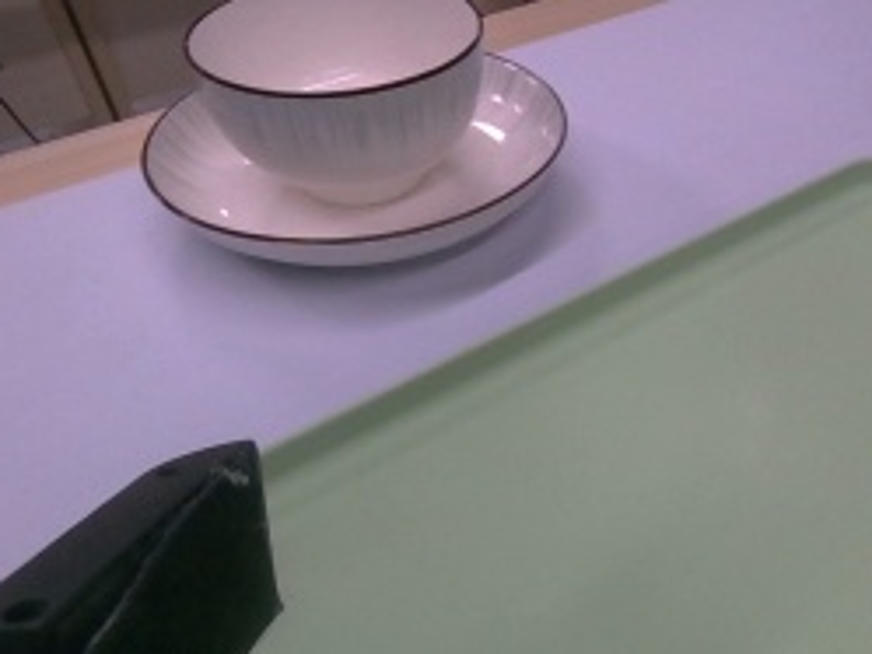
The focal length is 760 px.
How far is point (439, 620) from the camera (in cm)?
20.5
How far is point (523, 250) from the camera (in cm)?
32.3
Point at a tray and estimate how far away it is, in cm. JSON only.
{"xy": [628, 634], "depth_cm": 20.3}
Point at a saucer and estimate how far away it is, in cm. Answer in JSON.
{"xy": [239, 204], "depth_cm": 33.3}
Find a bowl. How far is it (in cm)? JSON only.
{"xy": [358, 113], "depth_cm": 27.1}
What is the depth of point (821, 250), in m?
0.317
